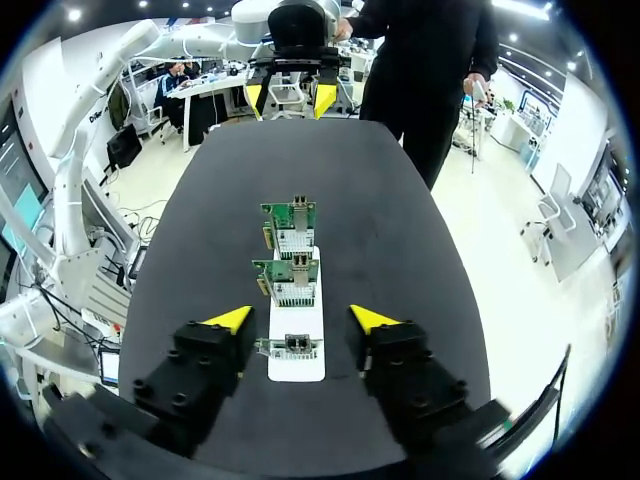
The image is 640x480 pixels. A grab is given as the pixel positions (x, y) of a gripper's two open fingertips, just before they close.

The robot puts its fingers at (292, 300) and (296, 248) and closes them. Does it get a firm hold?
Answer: Yes

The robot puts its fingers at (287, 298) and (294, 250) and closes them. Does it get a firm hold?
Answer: Yes

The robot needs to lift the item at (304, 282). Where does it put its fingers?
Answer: [[246, 271], [330, 274]]

